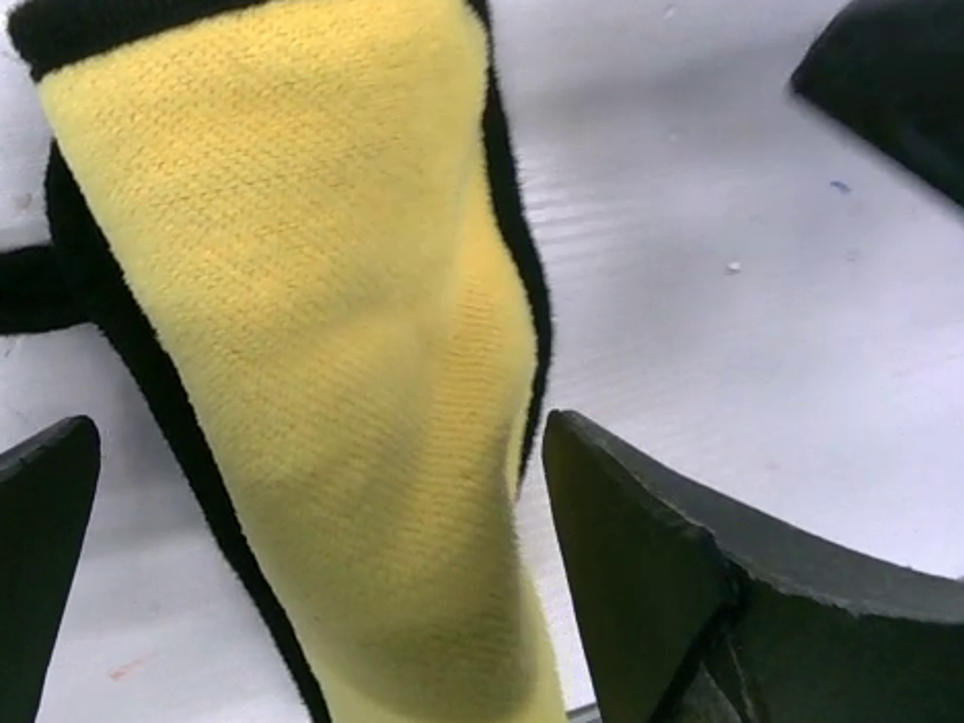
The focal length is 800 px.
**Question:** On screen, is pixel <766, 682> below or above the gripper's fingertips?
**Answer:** Below.

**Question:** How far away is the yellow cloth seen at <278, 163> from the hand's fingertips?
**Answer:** Approximately 2.2 inches.

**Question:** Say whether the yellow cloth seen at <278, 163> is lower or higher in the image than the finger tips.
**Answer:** Higher.

